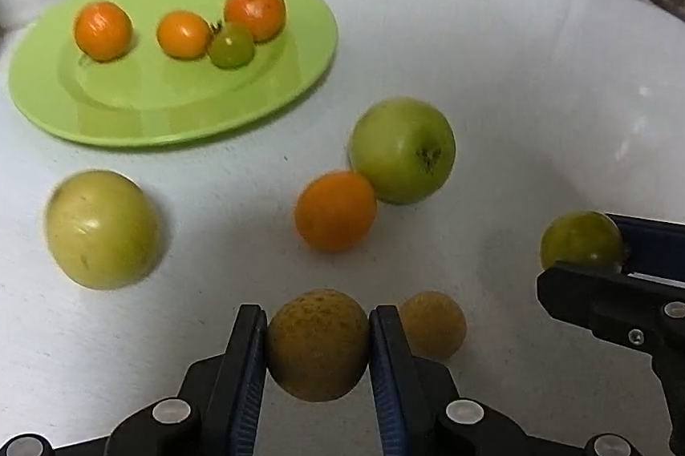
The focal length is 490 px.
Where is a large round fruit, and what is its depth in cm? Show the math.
Pixel: (400, 144)
Edge pixels: (369, 109), (439, 187)
Apparent span = sqrt((439 - 369)^2 + (187 - 109)^2) = 105 px
Real span ≈ 4.9 cm
Distance from the camera = focal length * real span / apparent span = 490 * 4.9 / 105 = 22.9 cm
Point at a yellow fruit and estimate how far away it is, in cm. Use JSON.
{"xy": [320, 328], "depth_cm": 10.7}
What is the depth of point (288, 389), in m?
0.109
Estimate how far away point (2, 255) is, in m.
0.207
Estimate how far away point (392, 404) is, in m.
0.085
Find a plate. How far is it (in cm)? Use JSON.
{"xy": [146, 97], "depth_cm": 28.1}
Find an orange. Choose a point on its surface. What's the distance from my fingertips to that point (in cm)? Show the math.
Where the fingertips would meet: at (315, 323), depth ≈ 13.1 cm
Orange: at (338, 205), depth ≈ 20.7 cm
Forward = object depth - fingertip depth = 20.7 - 13.1 = 7.6 cm
Right of the fingertips ≈ 1.0 cm
Down from the fingertips ≈ -3.0 cm
Straight-line distance = sqrt(forward^2 + right^2 + down^2) = sqrt(7.6^2 + 1.0^2 + (-3.0)^2) = 8.2 cm
